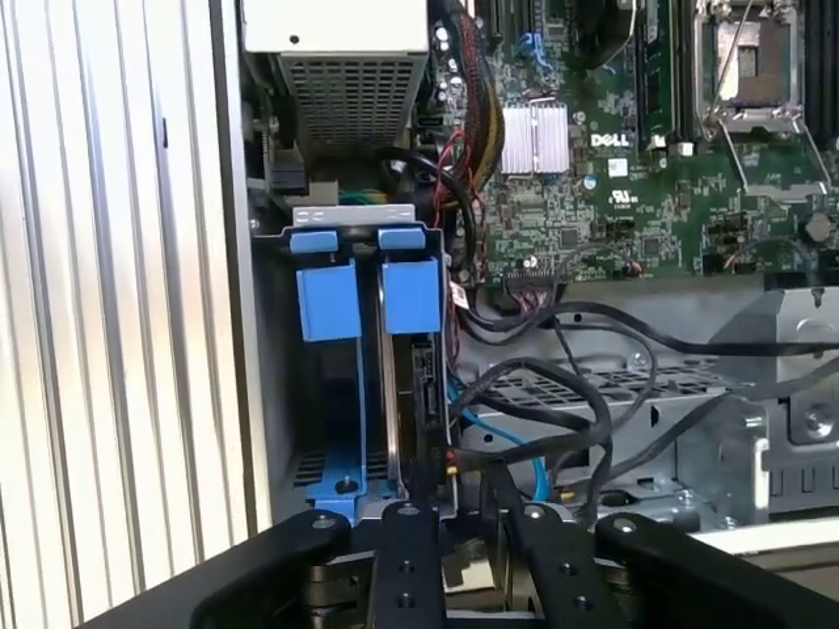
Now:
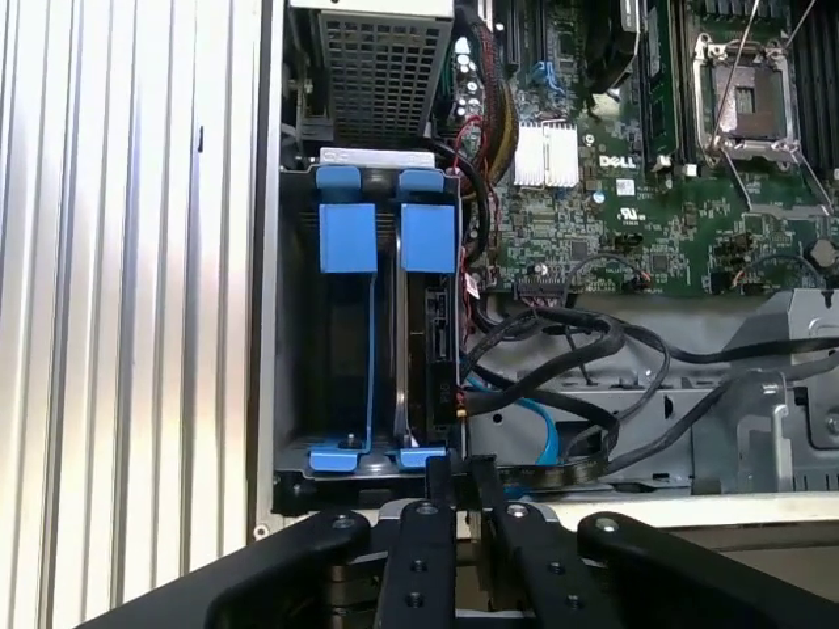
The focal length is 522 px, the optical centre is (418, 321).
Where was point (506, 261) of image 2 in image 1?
[495, 255]
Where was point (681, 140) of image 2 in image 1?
[677, 117]
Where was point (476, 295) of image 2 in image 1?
[464, 303]
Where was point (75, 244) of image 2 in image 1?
[47, 262]
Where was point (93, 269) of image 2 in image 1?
[70, 287]
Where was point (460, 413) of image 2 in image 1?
[451, 470]
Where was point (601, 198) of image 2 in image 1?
[592, 183]
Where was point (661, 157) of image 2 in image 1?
[656, 137]
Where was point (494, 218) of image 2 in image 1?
[481, 210]
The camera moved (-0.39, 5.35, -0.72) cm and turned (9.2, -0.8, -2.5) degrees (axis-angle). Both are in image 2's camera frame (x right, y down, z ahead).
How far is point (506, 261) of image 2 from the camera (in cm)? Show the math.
Same point in image 1: (495, 255)
Lens distortion: small
With the camera's turn undone = (495, 255) rotated by (-9.2, 0.8, 2.5) degrees = (503, 343)
Disparity in y = 343 - 261 = 82 px
Pixels from centre = 343 - 321 = 22 px
Depth = (focal length × move down - pixels from centre × move ahead) / disparity = (522 × 5.35 - 22 × (-0.72)) / 82 = (2792.7 - (-15.84)) / 82 = 2808.54 / 82 = 34.3 cm
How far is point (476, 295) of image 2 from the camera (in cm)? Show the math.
Same point in image 1: (464, 303)
Lens distortion: small
With the camera's turn undone = (464, 303) rotated by (-9.2, 0.8, 2.5) degrees = (471, 389)
Disparity in y = 389 - 295 = 94 px
Pixels from centre = 389 - 321 = 68 px
Depth = (focal length × move down - pixels from centre × move ahead) / disparity = (522 × 5.35 - 68 × (-0.72)) / 94 = (2792.7 - (-48.96)) / 94 = 2841.66 / 94 = 30.2 cm
